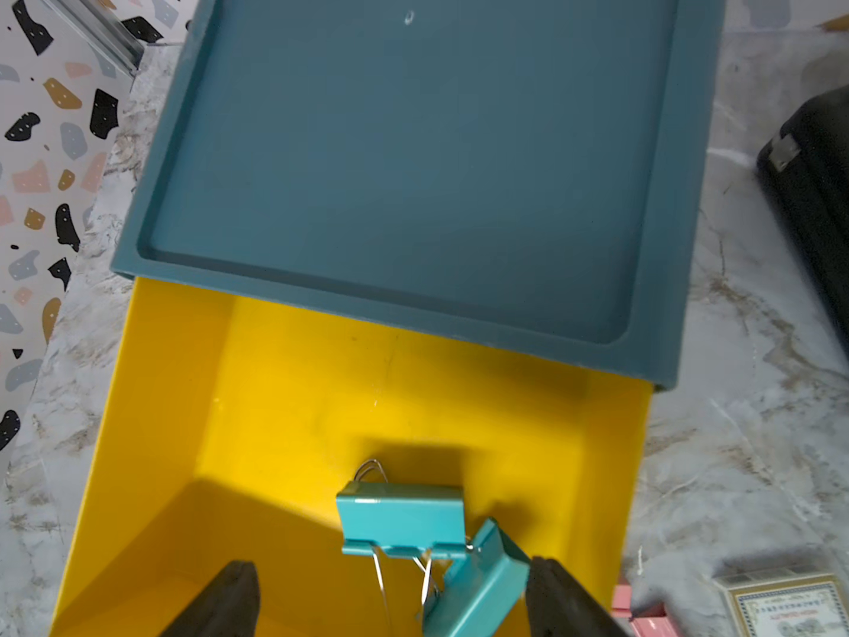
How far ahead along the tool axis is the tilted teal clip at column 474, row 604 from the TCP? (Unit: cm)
The tilted teal clip at column 474, row 604 is 2.7 centimeters ahead.
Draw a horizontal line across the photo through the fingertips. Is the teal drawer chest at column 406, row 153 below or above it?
The teal drawer chest at column 406, row 153 appears above the fingertips in the photo.
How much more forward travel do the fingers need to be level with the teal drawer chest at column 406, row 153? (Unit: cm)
7.7 centimeters from the fingertips.
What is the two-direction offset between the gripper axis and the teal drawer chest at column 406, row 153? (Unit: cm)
It's 0.3 centimeters to the right and 8.4 centimeters up.
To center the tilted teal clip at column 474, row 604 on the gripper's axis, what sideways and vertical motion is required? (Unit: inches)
In the gripper frame, pointing the fingers straight at the tilted teal clip at column 474, row 604 calls for a shift of 1.1 inches to the right and 2.0 inches down.
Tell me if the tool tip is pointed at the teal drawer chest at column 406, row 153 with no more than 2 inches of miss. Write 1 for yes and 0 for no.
0
